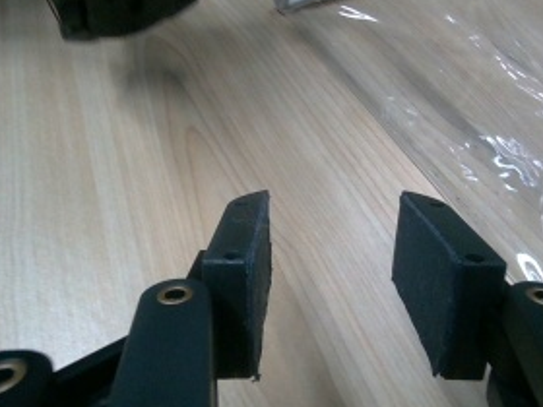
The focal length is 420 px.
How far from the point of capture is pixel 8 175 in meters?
0.189

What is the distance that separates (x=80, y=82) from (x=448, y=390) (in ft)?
0.738

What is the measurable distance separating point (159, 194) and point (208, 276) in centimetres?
11.7

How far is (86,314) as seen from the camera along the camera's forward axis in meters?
0.147

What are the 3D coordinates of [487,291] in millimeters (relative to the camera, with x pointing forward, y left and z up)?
(68, -36, -15)

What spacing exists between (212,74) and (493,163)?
15.0cm

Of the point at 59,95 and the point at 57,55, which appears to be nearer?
the point at 59,95

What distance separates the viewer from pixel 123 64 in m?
0.241

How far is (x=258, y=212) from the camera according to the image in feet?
0.294

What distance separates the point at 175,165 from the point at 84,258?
55 millimetres

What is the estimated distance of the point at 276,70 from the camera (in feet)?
0.767

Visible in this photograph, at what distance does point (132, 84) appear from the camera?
0.229 metres

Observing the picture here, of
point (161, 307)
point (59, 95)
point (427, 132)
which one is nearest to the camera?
point (161, 307)

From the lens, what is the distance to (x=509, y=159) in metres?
0.188

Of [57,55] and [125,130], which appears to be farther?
[57,55]

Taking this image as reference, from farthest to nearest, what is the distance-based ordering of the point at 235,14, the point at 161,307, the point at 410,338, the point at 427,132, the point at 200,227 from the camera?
the point at 235,14 → the point at 427,132 → the point at 200,227 → the point at 410,338 → the point at 161,307

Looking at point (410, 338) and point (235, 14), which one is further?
point (235, 14)

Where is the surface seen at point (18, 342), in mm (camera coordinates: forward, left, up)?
(142, 83, -46)

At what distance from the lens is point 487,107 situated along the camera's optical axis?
8.31 inches

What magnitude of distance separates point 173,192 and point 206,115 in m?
0.051

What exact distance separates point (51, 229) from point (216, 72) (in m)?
0.118

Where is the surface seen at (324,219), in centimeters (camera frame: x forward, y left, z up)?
(17.0, -2.2, -0.7)

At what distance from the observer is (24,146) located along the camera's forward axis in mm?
200
